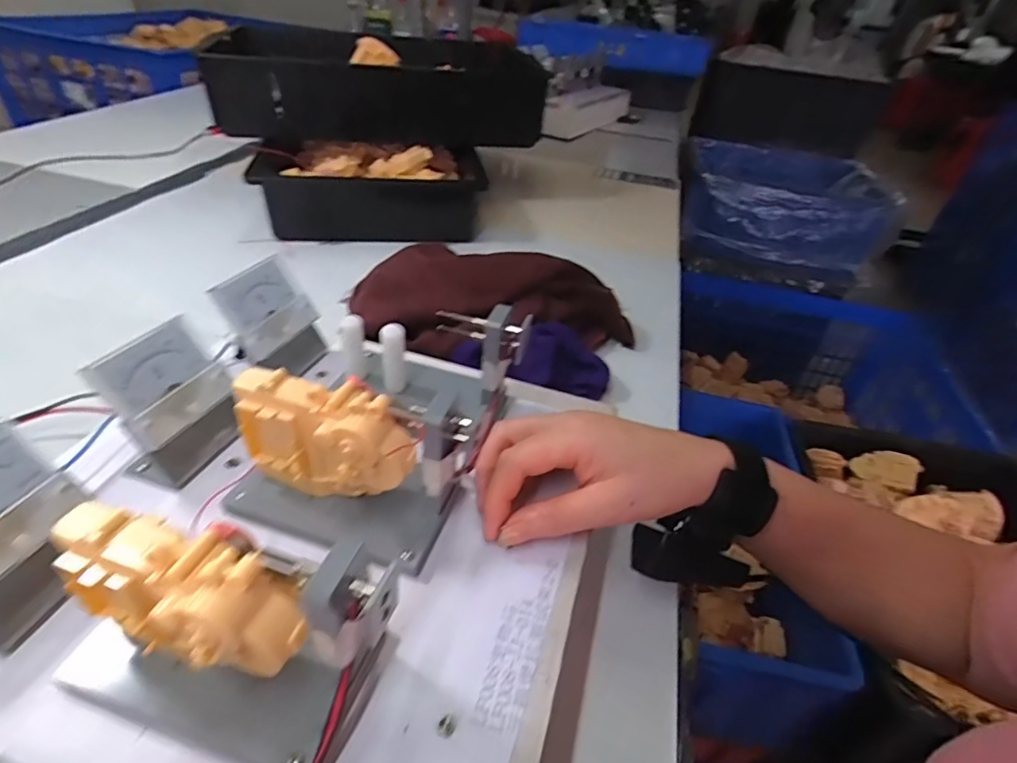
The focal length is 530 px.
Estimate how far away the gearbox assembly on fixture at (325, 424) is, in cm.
29.2
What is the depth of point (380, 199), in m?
0.767
